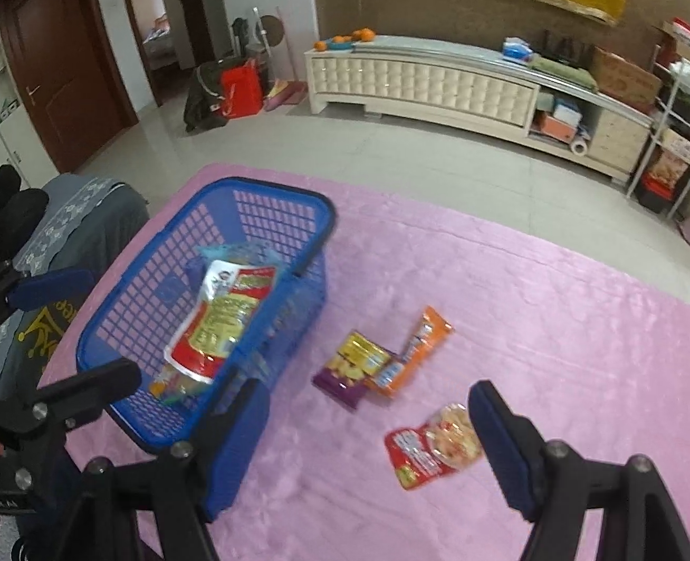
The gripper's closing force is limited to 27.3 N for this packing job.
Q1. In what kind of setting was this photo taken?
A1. A living room in a home

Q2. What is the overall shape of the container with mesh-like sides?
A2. It is roughly rectangular with rounded corners.

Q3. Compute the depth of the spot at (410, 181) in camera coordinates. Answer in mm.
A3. 1203

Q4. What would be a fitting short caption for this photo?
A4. Robot grippers beside snacks and a blue basket

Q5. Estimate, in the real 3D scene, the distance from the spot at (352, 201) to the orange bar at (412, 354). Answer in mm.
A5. 268

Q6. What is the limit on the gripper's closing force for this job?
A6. The closing force is limited to 27.3 N.

